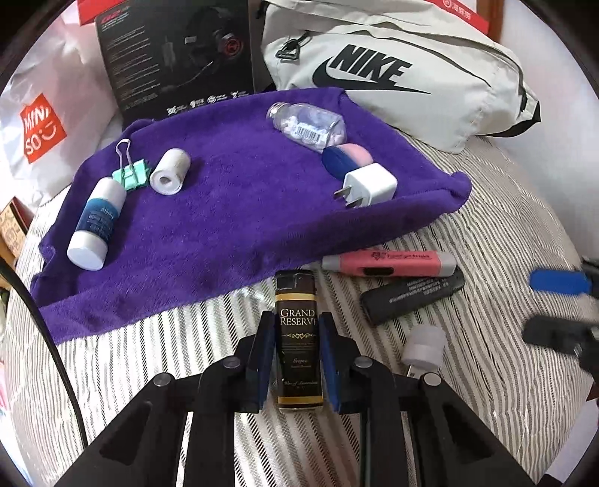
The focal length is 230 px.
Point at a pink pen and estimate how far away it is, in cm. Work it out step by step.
Location: (362, 262)
Edges: (388, 251), (388, 276)
Apparent size = 276 − 251 = 25 px
Real size ≈ 1.5 cm
Distance = focal length × real size ÷ apparent size = 230 × 1.5 ÷ 25 = 13.8 cm
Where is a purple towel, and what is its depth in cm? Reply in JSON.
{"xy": [254, 210], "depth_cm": 16.2}
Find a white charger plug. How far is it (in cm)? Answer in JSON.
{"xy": [369, 185], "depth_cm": 14.1}
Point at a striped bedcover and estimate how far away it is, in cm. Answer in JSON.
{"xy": [298, 445], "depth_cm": 9.0}
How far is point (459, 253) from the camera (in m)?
0.151
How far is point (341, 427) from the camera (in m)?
0.095
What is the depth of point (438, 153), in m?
0.226
